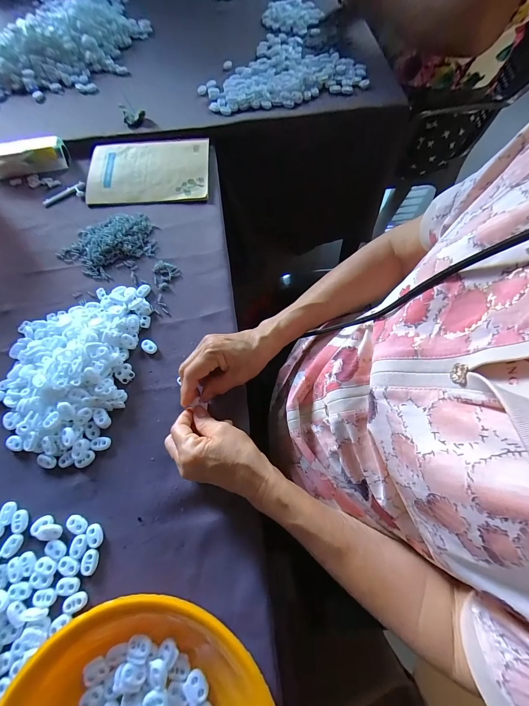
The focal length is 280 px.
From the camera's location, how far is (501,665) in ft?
0.569

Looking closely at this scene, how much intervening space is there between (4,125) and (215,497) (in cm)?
81.6

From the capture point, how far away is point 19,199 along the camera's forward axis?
1.595 feet

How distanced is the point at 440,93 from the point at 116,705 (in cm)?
112.1

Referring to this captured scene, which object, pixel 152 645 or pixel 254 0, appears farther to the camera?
pixel 254 0

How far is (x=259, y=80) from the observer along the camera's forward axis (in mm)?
556

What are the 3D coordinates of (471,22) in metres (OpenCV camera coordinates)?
(0.371, -0.593, 0.495)

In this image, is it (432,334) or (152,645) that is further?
(152,645)

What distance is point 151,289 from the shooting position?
410 mm

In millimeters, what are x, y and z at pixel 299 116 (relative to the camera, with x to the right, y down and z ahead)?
(67, -457, 534)

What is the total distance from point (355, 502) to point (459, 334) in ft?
0.612

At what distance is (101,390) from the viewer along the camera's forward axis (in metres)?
0.336

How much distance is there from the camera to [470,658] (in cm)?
19.4

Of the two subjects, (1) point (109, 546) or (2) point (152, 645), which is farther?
(1) point (109, 546)

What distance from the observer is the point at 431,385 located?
0.186 metres

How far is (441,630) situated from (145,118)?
0.825 m

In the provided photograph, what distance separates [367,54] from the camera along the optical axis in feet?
1.986

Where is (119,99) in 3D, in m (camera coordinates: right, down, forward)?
(-0.291, -0.510, 0.556)

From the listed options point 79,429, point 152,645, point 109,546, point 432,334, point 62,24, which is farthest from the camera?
point 62,24

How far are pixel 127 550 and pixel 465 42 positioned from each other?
97.4 cm

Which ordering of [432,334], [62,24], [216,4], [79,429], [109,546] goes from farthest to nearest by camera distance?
[216,4] → [62,24] → [79,429] → [109,546] → [432,334]

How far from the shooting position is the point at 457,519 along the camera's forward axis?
6.20 inches

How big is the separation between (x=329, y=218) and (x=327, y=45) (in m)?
0.348
